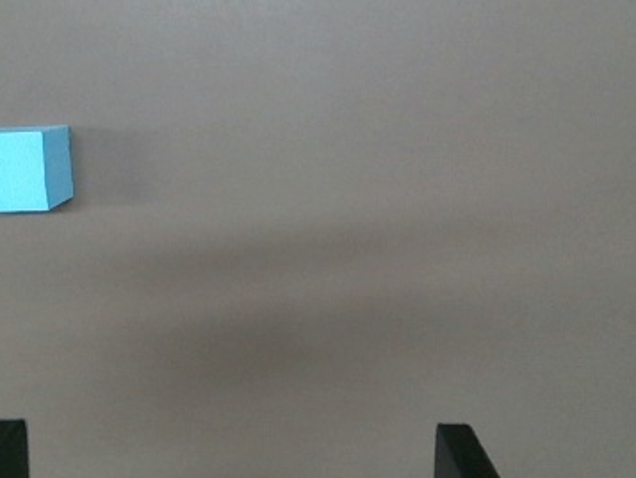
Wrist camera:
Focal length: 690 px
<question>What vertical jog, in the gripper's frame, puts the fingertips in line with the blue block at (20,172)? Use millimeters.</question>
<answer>34 up</answer>
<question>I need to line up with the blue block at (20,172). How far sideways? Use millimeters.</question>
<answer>183 left</answer>
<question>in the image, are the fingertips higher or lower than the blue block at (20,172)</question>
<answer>lower</answer>
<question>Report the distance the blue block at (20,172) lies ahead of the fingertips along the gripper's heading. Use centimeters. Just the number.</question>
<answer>35</answer>
